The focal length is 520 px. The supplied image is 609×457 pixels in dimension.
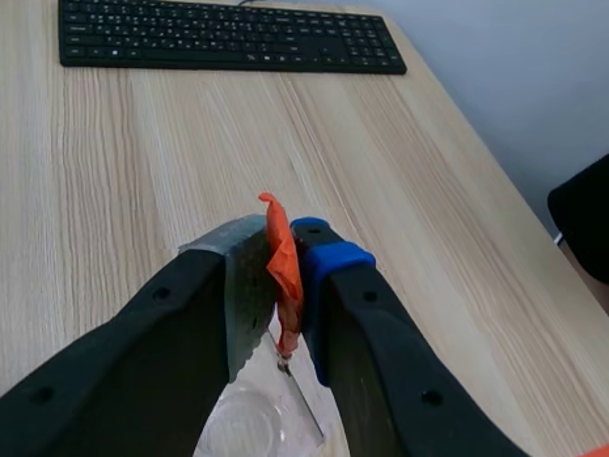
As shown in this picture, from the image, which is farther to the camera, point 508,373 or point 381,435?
point 508,373

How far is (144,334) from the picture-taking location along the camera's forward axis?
0.255 feet

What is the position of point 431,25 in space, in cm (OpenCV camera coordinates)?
(19.5, -31.2, 77.3)

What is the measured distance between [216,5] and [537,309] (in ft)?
1.748

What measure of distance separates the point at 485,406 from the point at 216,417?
8.40 inches

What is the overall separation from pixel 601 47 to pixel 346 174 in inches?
17.00

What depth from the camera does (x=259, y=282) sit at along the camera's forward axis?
121 millimetres

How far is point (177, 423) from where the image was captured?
89mm

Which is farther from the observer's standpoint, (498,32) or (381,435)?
(498,32)

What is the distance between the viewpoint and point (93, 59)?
1.827 feet

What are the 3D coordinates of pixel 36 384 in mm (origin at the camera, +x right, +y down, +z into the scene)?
(-35, 20, 67)

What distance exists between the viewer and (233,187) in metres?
0.500

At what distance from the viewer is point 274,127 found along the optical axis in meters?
0.566

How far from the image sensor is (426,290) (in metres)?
0.471

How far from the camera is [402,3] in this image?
0.771 m

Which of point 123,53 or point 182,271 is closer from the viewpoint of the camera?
point 182,271

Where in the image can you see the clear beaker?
(249,436)

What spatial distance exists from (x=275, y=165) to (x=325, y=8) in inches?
13.29
